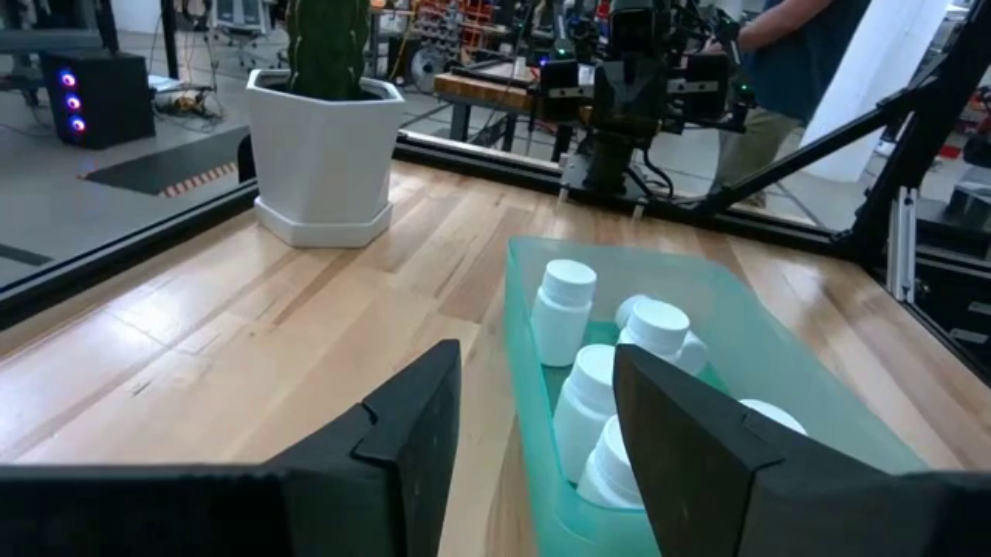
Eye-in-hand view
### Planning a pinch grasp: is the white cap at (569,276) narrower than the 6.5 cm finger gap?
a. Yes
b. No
a.

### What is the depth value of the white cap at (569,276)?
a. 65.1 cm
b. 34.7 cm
b.

